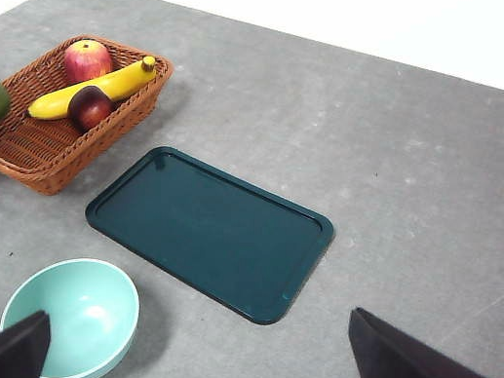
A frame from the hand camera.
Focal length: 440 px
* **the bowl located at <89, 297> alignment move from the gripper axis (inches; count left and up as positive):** 4.4, -6.4
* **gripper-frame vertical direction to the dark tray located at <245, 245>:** down
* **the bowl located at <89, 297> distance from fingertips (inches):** 13.5
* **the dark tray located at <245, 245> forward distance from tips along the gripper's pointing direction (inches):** 13.8
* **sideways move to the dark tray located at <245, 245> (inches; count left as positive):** -2.0
